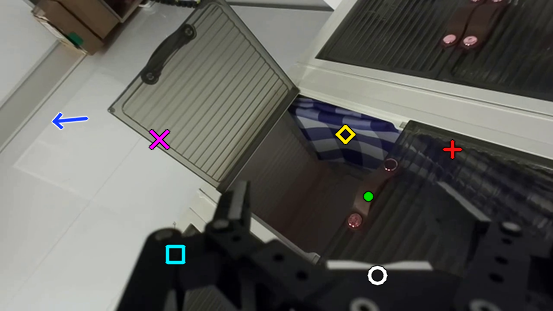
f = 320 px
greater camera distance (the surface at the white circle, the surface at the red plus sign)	surface at the red plus sign
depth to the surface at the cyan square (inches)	3.9
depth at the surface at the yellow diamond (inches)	21.2
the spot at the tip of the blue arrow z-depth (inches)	65.0
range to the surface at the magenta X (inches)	16.3
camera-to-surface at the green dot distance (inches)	13.6
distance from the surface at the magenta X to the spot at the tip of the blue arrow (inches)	62.9
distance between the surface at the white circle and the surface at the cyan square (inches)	2.4
